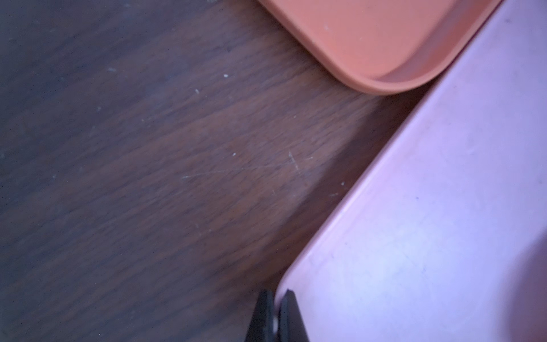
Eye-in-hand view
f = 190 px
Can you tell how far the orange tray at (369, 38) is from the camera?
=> 90 millimetres
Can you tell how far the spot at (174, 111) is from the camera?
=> 86 millimetres
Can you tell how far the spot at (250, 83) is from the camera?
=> 87 millimetres
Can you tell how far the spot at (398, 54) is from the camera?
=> 93 millimetres
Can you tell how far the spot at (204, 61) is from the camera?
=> 85 millimetres
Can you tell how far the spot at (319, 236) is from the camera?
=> 88 millimetres
